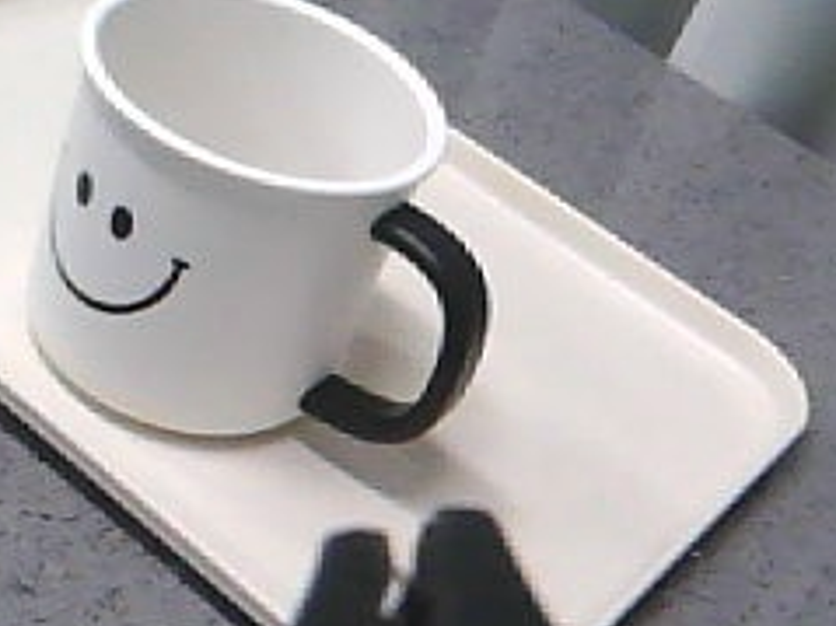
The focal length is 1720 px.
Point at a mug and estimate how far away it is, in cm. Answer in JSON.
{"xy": [288, 194], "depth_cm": 38.7}
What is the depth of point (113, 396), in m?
0.426
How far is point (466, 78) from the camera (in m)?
0.660
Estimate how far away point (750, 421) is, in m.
0.521
